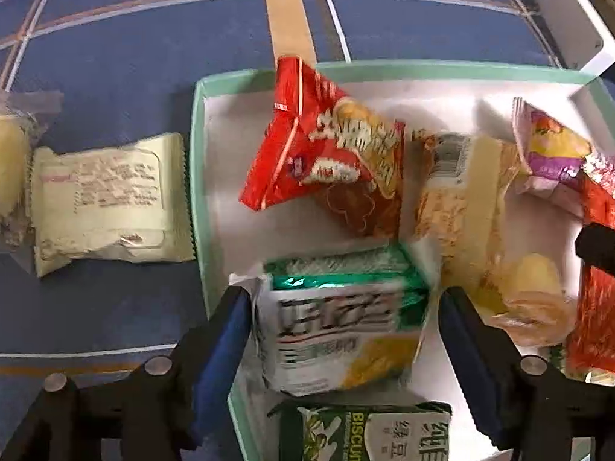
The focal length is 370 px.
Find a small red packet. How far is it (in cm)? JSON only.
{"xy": [321, 139], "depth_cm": 14.0}
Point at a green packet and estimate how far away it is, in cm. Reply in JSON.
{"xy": [338, 452], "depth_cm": 11.6}
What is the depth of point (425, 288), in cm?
11.3
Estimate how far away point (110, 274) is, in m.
0.15
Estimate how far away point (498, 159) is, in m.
0.15
